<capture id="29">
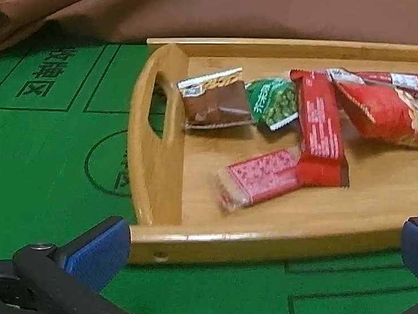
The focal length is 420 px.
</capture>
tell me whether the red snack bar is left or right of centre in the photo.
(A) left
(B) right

B

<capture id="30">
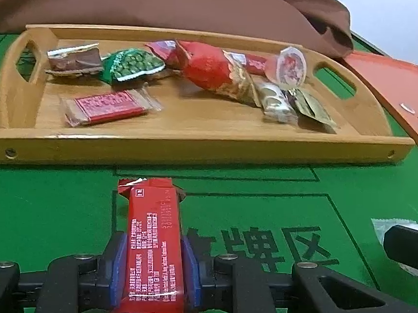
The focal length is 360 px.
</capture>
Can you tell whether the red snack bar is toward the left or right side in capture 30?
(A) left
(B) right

A

